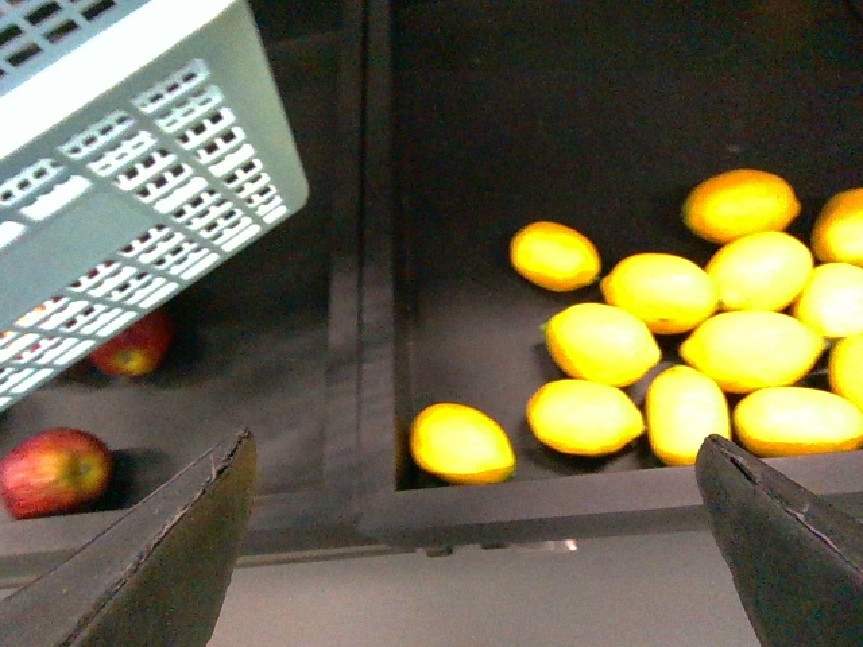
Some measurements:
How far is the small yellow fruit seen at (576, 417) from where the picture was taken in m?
0.386 metres
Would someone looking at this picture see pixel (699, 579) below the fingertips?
yes
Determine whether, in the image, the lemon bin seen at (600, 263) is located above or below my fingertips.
above
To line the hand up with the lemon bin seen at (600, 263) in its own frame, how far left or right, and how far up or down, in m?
right 0.143 metres, then down 0.122 metres
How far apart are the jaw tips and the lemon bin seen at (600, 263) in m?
0.421 metres
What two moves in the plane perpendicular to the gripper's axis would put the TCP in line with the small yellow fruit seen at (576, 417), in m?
right 0.095 metres, then down 0.178 metres
